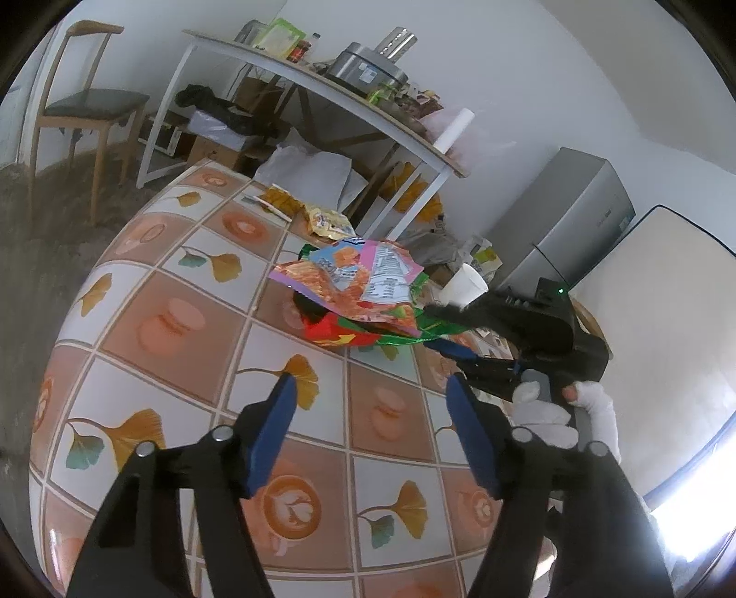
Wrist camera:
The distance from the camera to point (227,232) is 12 in.
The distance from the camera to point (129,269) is 7 in.
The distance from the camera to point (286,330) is 10 in.
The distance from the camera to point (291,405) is 4 in.
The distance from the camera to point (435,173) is 75 in.
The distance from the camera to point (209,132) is 34 in.
